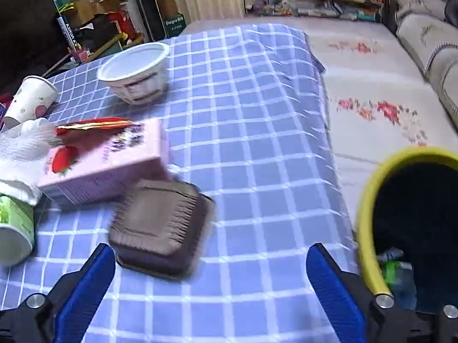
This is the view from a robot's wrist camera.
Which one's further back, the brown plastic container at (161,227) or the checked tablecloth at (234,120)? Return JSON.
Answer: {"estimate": "checked tablecloth"}
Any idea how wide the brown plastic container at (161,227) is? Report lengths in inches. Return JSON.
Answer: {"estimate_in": 2.5}
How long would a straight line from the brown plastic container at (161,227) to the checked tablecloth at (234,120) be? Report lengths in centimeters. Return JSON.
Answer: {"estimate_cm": 13.8}
